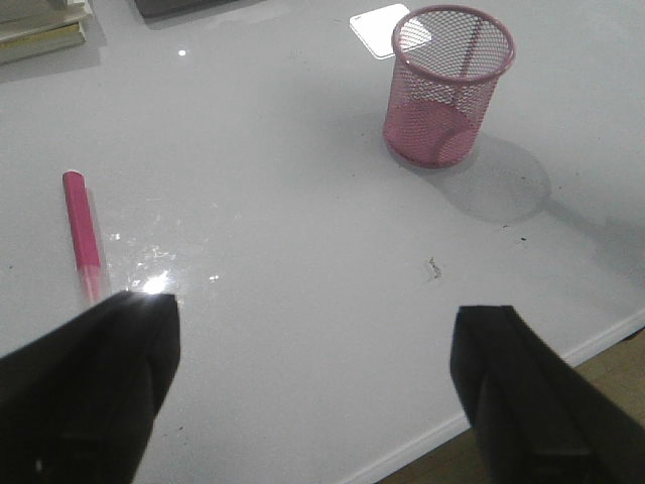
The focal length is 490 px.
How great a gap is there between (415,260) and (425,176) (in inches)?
3.25

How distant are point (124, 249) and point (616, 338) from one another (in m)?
0.360

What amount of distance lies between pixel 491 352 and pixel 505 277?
29.5 centimetres

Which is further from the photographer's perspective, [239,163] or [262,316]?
[239,163]

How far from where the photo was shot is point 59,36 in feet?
1.644

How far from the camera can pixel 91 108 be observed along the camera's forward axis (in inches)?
18.25

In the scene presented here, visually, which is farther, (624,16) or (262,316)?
(624,16)

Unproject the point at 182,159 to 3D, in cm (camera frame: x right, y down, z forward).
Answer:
(-12.2, -5.2, 43.0)

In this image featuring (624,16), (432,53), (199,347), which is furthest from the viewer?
(624,16)

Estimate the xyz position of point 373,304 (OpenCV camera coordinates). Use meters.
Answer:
(0.036, 0.061, 0.354)

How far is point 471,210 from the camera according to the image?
400 millimetres

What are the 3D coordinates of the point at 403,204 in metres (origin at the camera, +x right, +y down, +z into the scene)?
(0.066, -0.013, 0.403)

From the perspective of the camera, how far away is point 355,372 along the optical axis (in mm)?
327

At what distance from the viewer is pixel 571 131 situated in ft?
1.473

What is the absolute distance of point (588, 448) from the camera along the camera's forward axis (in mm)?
70

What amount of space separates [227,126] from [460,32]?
214 millimetres

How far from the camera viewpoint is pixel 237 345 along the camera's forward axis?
0.337 metres

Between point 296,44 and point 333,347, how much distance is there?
1.071 feet

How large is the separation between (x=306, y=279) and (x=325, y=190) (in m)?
0.084

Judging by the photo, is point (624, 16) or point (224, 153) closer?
point (224, 153)

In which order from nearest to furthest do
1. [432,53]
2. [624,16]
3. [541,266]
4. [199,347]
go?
[199,347] < [541,266] < [432,53] < [624,16]

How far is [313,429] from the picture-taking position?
1.009 ft

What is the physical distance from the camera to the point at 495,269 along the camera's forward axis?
1.214ft
